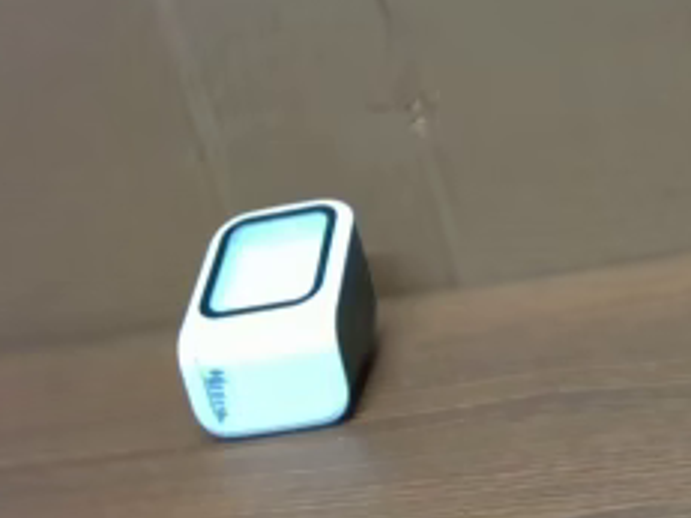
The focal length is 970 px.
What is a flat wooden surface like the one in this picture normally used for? It is normally used to put things on.
Report the depth value at the point at (x=276, y=318). (Unit: centimeters) Round it. Answer in JSON. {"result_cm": 53}
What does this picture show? A small white block-shaped object with rounded corners and a dark-rimmed square panel on top sits on a brown wood-grain surface in front of a plain grey-brown backdrop.
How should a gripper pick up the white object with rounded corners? Gently, by its opposite sides.
